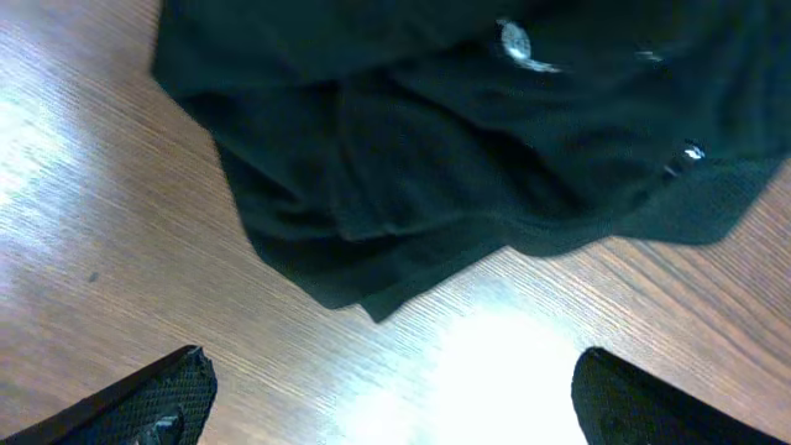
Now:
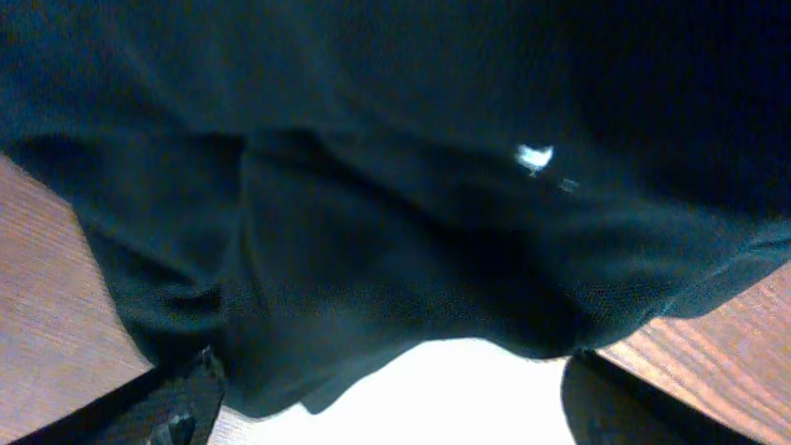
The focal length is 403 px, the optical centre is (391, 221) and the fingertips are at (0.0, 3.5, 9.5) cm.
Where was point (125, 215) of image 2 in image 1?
[254, 145]
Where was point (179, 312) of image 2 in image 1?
[285, 223]
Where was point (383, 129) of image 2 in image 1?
[432, 49]
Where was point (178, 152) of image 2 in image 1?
[291, 99]
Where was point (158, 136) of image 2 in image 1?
[280, 87]
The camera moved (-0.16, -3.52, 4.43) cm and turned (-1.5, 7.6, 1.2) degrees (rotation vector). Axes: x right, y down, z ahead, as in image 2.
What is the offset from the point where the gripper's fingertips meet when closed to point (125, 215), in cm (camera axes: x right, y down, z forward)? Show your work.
In image 1: (254, 145)
Lens distortion: small
Corrected for the turn = (254, 145) rotated by (1.5, -7.6, -1.2) degrees = (188, 133)
Parallax in y = 133 − 215 = -82 px
Pixels from centre = 133 − 221 = -88 px
Depth = (focal length × move down − pixels from centre × move ahead) ÷ parallax = (403 × (-3.52) − (-88) × 4.43) ÷ (-82) = (-1418.56 − (-389.84)) ÷ (-82) = -1028.72 ÷ (-82) = 12.5 cm
Right of the camera = (x − centre x) × depth ÷ focal length = (125 − 391) × 12.5 ÷ 403 = -8.3 cm
Down from the camera = (y − centre y) × depth ÷ focal length = (215 − 221) × 12.5 ÷ 403 = -0.2 cm
Offset = (right, down, depth) − fingertips = (-8.3, -0.2, 12.5) − (0.0, 3.5, 9.5) = (-8.3, -3.7, 3.0) cm
Is that point where the fingertips would close? no
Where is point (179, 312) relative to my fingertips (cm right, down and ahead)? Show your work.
In image 1: (285, 223)
Lens distortion: small
Corrected for the turn = (285, 223) rotated by (1.5, -7.6, -1.2) degrees = (225, 215)
Parallax in y = 215 − 312 = -97 px
Pixels from centre = 215 − 221 = -6 px
Depth = (focal length × move down − pixels from centre × move ahead) ÷ parallax = (403 × (-3.52) − (-6) × 4.43) ÷ (-97) = (-1418.56 − (-26.58)) ÷ (-97) = -1391.98 ÷ (-97) = 14.4 cm
Right of the camera = (x − centre x) × depth ÷ focal length = (179 − 391) × 14.4 ÷ 403 = -7.6 cm
Down from the camera = (y − centre y) × depth ÷ focal length = (312 − 221) × 14.4 ÷ 403 = 3.3 cm
Offset = (right, down, depth) − fingertips = (-7.6, 3.3, 14.4) − (0.0, 3.5, 9.5) = (-7.6, -0.2, 4.9) cm
Is that point where the fingertips would close? no
